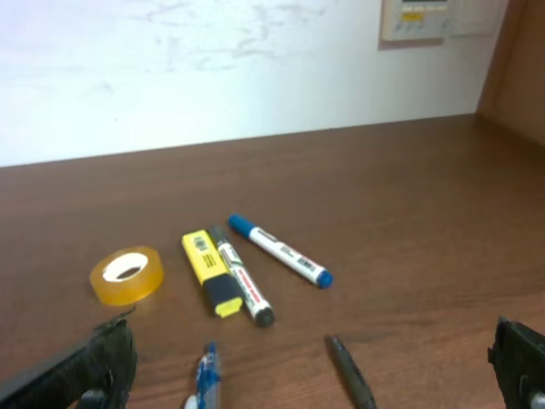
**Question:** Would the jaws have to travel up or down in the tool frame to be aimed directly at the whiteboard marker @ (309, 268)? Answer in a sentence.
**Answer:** Move the gripper down.

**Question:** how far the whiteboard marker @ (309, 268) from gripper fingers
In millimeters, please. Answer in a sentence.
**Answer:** The whiteboard marker @ (309, 268) is 235 mm away.

